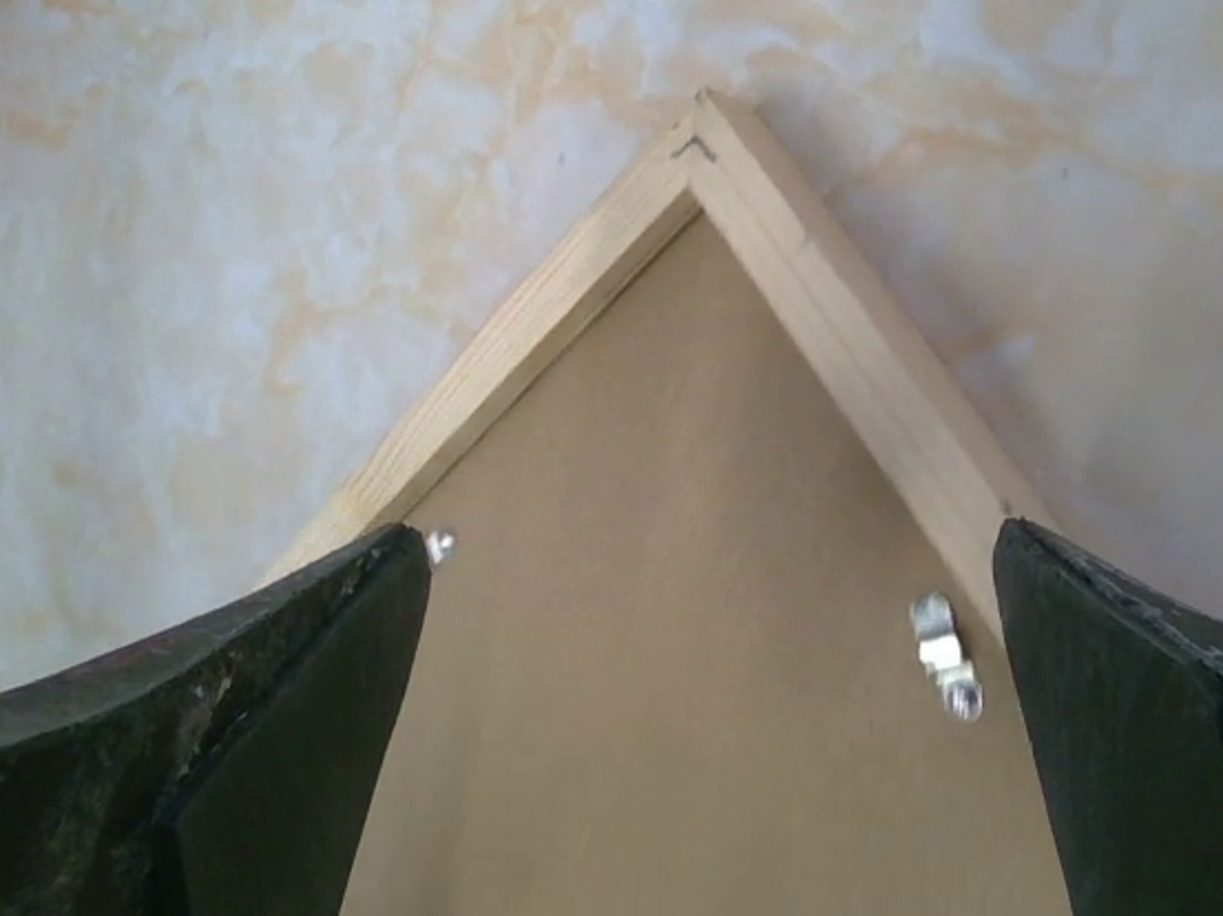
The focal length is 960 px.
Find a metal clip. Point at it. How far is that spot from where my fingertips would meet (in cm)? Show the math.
Where the fingertips would meet: at (709, 539), depth ≈ 14.9 cm
Metal clip: at (932, 616), depth ≈ 18.5 cm
Forward = object depth − fingertip depth = 18.5 − 14.9 = 3.6 cm
Right of the fingertips ≈ 4.2 cm
Down from the fingertips ≈ 2.0 cm
Total distance = √(forward² + right² + down²) = √(3.6² + 4.2² + 2.0²) = 5.9 cm
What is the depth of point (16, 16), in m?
0.37
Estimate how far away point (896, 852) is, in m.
0.20
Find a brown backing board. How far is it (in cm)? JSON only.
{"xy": [684, 760], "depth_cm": 21.9}
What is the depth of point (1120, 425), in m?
0.17
